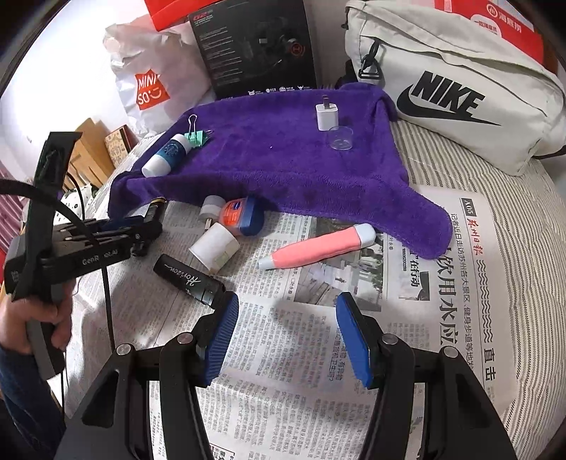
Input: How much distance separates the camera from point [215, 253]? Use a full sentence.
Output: Measured from the camera, point [215, 253] is 15.3 cm away.
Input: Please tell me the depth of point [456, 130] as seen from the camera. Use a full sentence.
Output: The distance from the camera to point [456, 130] comes out to 18.9 cm.
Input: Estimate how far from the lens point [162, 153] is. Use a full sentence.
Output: From the viewpoint of this photo, point [162, 153] is 24.1 cm away.
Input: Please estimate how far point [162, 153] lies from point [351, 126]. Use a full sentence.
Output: A string stretched from point [162, 153] to point [351, 126] would measure 25.2 cm.
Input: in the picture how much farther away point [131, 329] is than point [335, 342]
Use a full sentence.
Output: The depth of point [131, 329] minus the depth of point [335, 342] comes out to 2.3 cm.
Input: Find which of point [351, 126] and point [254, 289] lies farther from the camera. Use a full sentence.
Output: Of point [351, 126] and point [254, 289], the camera is farther from point [351, 126].
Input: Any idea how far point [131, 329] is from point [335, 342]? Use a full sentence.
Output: The direct distance between point [131, 329] and point [335, 342] works out to 17.3 cm.
